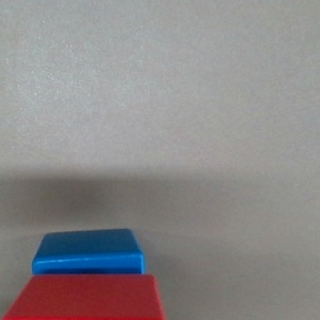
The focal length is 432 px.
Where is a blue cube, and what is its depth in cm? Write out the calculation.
Pixel: (90, 253)
Edges: (35, 252), (142, 251)
Apparent size = √((142 − 35)² + (252 − 251)²) = 107 px
Actual size ≈ 4.9 cm
Distance = focal length × actual size / apparent size = 432 × 4.9 / 107 = 19.8 cm
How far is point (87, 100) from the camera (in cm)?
22.4
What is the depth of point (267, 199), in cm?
23.9
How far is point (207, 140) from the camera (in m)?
0.232
